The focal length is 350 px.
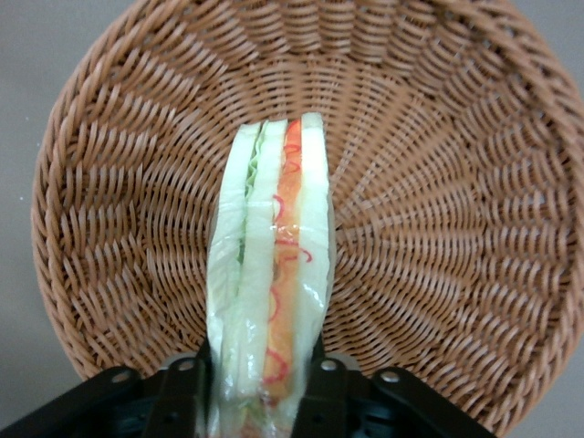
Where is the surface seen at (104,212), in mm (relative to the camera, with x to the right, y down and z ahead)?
(-112, -7, 207)

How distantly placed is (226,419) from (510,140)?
7.53 inches

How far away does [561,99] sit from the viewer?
164 millimetres

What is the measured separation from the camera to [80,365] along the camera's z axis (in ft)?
0.65

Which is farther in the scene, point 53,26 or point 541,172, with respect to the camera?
point 53,26

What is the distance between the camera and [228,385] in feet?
0.40

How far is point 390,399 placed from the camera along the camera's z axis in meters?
0.10

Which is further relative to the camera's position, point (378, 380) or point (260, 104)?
point (260, 104)

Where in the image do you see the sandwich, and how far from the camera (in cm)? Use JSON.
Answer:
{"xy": [274, 246], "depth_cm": 14.2}

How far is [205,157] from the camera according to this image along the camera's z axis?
0.712 feet

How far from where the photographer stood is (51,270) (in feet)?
0.62

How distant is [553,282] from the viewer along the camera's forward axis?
18.5 centimetres

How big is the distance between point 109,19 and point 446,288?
26.9cm

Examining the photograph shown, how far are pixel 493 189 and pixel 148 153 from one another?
0.21m

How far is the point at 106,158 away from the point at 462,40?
19.6 centimetres

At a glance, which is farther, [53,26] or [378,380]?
[53,26]

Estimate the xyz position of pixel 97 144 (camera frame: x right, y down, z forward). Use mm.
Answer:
(-107, -43, 191)

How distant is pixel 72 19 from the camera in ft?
0.72
